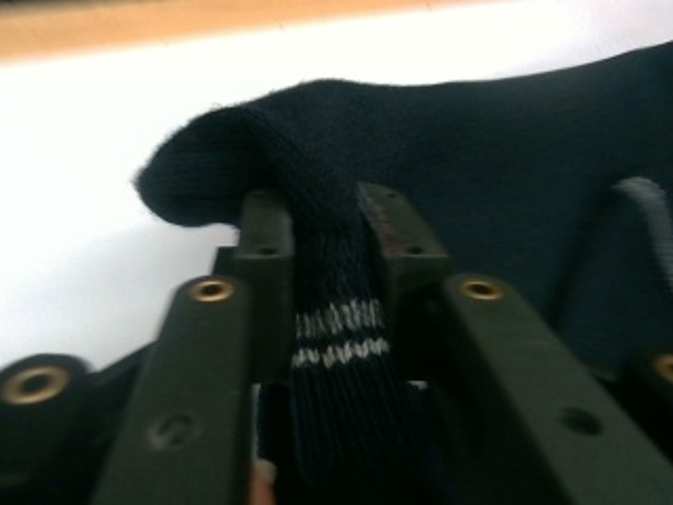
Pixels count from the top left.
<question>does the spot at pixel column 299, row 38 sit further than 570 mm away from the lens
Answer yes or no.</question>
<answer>No</answer>
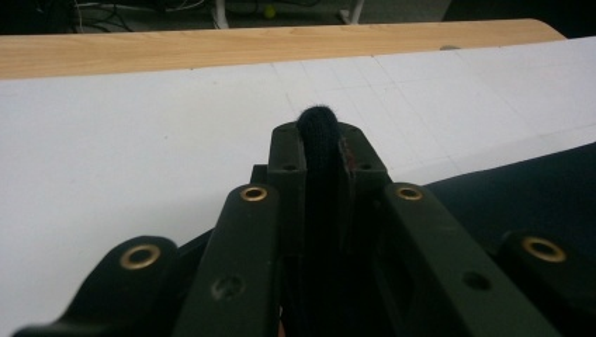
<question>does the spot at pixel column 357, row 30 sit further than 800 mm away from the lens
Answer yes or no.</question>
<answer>No</answer>
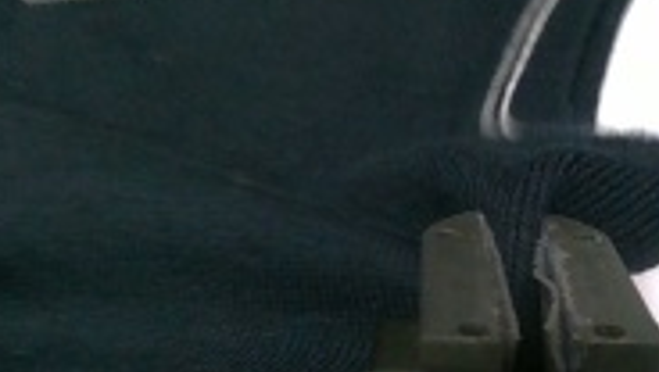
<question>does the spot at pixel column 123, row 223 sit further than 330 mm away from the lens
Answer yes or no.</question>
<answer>No</answer>
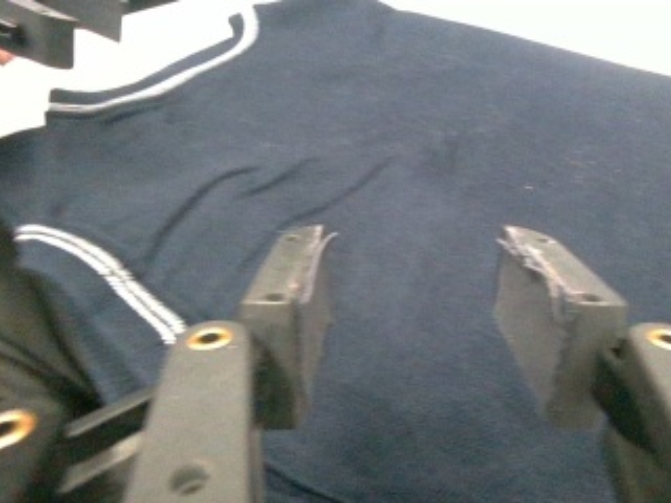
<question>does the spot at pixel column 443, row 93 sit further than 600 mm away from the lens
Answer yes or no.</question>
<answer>No</answer>
